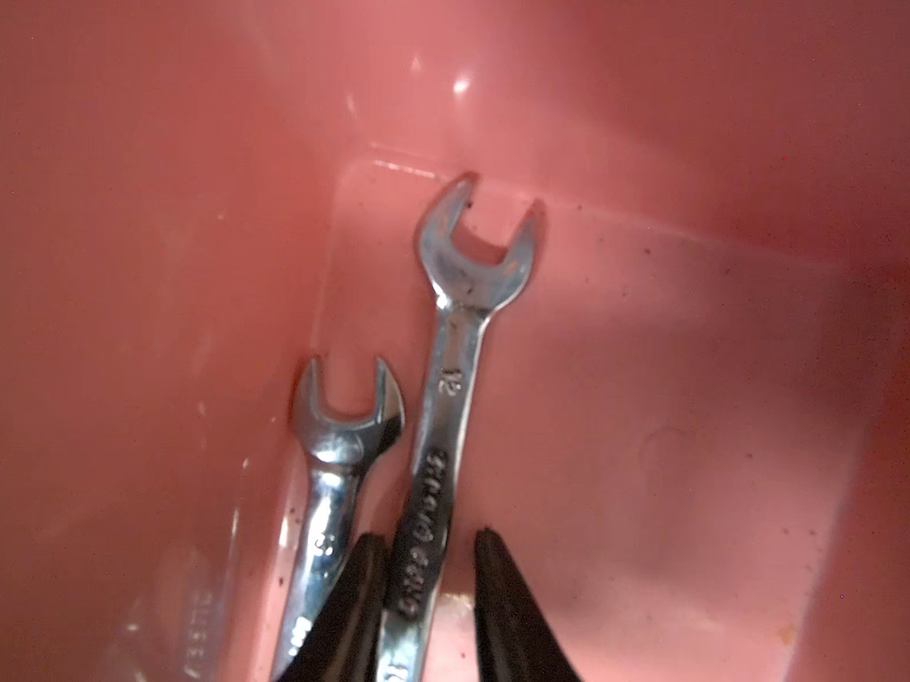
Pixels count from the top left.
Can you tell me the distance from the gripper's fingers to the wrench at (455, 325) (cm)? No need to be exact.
About 5 cm from the wrench at (455, 325).
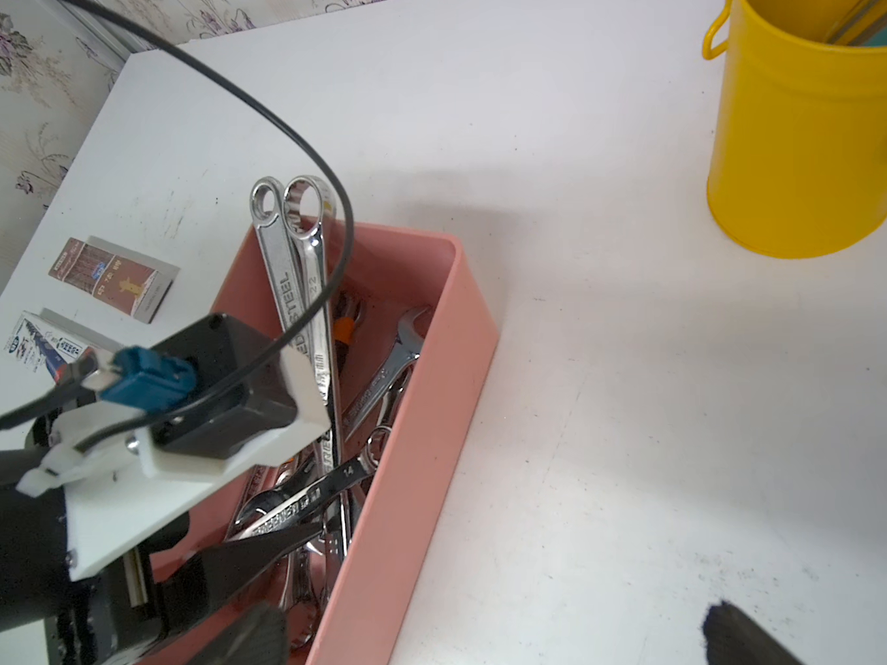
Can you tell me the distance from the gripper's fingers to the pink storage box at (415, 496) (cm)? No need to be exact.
About 14 cm from the pink storage box at (415, 496).
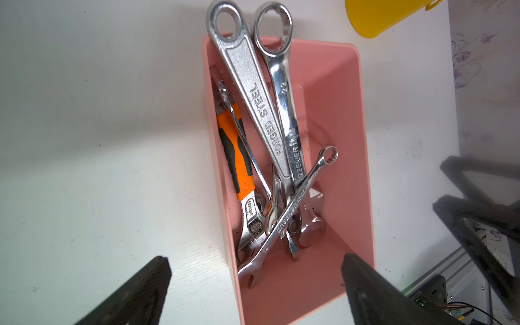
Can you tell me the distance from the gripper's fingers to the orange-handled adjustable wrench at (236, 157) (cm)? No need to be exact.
About 12 cm from the orange-handled adjustable wrench at (236, 157).
